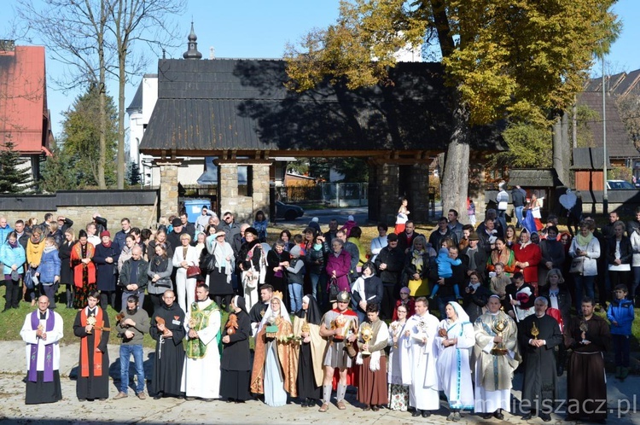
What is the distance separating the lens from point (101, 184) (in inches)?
1283

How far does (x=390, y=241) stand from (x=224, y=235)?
9.99 feet

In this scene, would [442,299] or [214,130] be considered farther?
[214,130]

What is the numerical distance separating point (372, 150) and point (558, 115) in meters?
6.85

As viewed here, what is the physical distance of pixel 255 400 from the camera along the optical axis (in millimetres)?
12414

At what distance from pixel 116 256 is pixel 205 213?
325 centimetres

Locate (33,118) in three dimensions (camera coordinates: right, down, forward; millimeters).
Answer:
(-14241, -4690, 41469)

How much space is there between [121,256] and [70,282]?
61.4 inches

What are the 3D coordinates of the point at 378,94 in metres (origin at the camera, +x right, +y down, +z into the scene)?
(2.11, -4.27, 30.09)

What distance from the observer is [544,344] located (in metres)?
11.2

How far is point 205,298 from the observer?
12.3m

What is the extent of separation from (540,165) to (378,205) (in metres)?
16.7

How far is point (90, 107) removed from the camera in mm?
41000

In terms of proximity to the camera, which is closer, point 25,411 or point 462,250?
point 25,411

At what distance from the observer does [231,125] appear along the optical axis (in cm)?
2830

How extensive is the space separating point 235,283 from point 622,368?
23.1 ft

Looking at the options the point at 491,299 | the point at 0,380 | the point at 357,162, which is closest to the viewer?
the point at 491,299

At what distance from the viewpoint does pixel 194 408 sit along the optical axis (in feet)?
39.4

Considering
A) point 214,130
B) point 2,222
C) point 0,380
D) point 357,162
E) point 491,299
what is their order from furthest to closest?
1. point 357,162
2. point 214,130
3. point 2,222
4. point 0,380
5. point 491,299

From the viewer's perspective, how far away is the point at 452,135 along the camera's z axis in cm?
2475

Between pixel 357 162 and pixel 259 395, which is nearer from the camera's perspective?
pixel 259 395

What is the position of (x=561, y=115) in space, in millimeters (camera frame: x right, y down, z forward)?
(8508, -3418, 29422)

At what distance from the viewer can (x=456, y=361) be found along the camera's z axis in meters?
11.5
